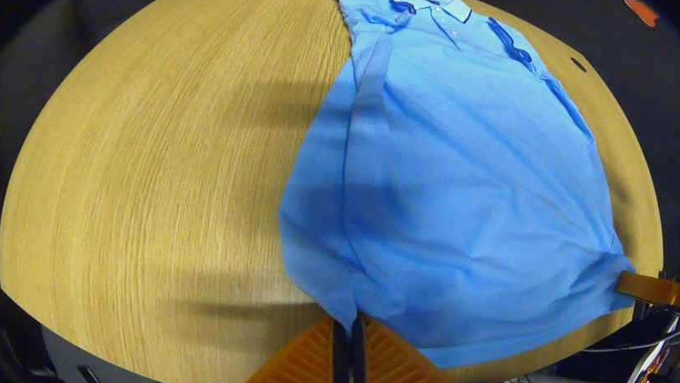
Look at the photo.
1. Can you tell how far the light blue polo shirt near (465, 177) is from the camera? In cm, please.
That's 18.1 cm.
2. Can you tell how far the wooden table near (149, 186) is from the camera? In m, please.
It's about 0.165 m away.
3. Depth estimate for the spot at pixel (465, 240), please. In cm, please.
16.2 cm, roughly.
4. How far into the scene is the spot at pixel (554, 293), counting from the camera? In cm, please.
I'd say 15.3 cm.
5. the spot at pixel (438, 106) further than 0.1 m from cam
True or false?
true
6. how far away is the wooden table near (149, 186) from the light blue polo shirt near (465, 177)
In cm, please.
23.8 cm
